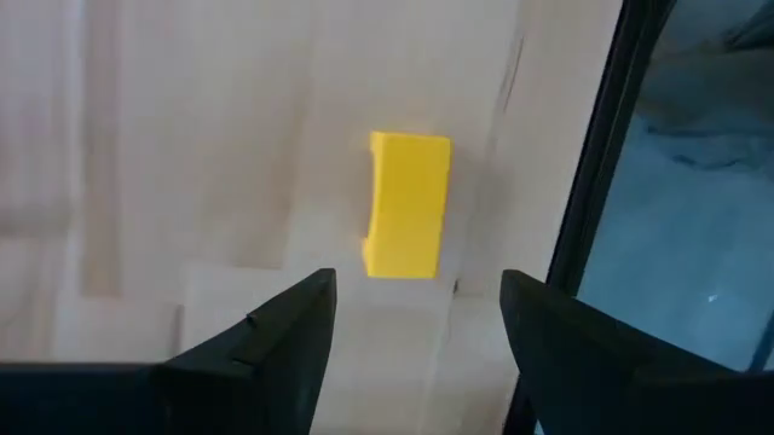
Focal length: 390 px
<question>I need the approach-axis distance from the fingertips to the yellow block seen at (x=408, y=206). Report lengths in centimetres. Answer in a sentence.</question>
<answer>The approach-axis offset between the TCP and the yellow block seen at (x=408, y=206) is 6 centimetres.</answer>
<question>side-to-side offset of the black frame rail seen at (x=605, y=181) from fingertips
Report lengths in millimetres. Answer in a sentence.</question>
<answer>In the left-right direction, the black frame rail seen at (x=605, y=181) is displaced from the claw by 107 millimetres right.</answer>
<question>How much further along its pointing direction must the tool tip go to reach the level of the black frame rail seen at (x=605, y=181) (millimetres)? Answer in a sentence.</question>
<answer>The remaining forward travel before the fingers are even with the black frame rail seen at (x=605, y=181) is 111 millimetres.</answer>
